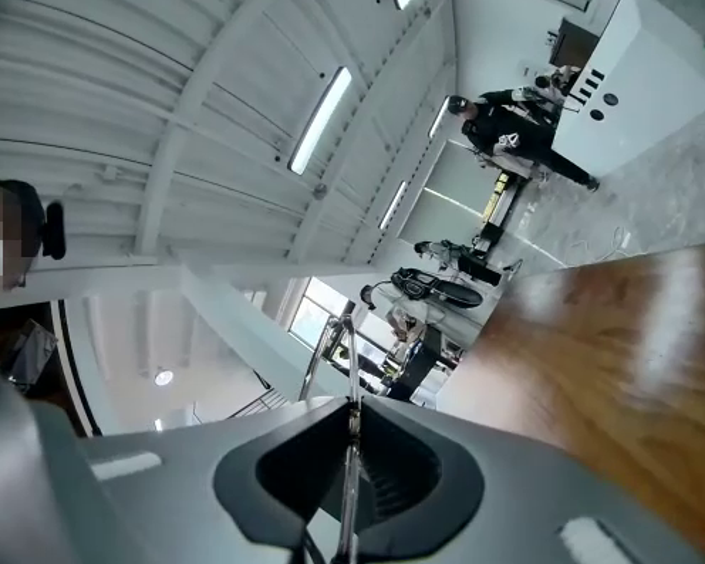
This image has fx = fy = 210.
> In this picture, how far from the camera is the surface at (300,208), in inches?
107.2 inches
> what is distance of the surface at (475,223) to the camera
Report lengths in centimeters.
485.1 centimeters
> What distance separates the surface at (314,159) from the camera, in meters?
2.434 meters
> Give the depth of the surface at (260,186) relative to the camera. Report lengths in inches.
80.5 inches
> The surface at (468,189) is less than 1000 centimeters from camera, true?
yes
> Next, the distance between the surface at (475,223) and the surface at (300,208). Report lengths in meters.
4.340 meters
